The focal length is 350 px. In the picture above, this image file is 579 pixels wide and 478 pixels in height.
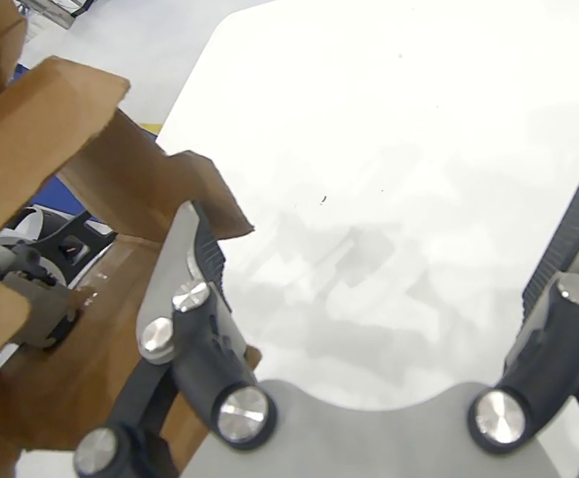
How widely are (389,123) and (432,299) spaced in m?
0.20

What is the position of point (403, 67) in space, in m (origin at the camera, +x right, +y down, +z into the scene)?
(0.140, -0.208, 0.391)

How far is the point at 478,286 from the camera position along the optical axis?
275mm

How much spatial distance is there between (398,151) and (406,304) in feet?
0.53

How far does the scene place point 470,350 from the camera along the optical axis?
0.882 feet

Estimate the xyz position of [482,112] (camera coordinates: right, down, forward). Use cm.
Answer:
(19.4, -12.3, 31.0)

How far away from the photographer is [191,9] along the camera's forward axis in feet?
9.65

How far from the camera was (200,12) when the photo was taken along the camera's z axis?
2772 mm

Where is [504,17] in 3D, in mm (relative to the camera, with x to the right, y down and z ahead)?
(237, -243, 321)

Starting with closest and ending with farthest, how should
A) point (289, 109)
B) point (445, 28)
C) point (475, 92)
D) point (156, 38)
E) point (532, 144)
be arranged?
point (532, 144), point (475, 92), point (445, 28), point (289, 109), point (156, 38)

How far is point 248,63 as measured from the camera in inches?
24.72

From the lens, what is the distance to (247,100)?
23.03 inches

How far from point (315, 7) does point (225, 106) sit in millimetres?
233

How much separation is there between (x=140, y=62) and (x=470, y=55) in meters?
3.54

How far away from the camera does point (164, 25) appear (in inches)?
126.21

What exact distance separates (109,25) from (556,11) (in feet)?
17.76

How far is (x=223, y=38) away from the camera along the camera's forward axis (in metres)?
0.73

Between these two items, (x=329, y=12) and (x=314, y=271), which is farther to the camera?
(x=329, y=12)

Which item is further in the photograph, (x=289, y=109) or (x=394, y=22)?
(x=289, y=109)

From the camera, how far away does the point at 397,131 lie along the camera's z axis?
0.37 meters

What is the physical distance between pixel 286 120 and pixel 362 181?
0.18 metres

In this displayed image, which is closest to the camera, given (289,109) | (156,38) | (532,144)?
(532,144)
